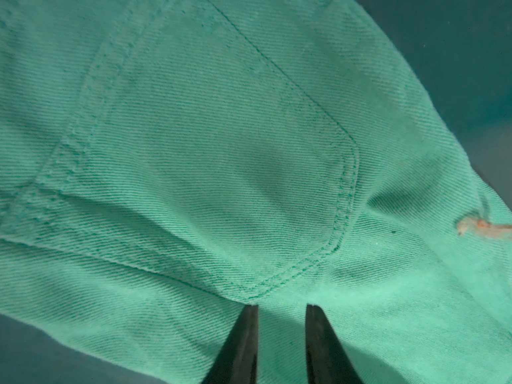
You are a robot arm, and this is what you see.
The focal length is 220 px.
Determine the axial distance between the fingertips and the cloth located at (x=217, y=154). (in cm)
4.7 centimeters ahead.

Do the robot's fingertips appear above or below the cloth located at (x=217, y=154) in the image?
In the image, the robot's fingertips are below the cloth located at (x=217, y=154).

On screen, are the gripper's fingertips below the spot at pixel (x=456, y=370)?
No.

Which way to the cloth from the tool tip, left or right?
Left, that's it.

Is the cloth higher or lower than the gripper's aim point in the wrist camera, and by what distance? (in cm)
Nudge it 5.5 centimeters up.

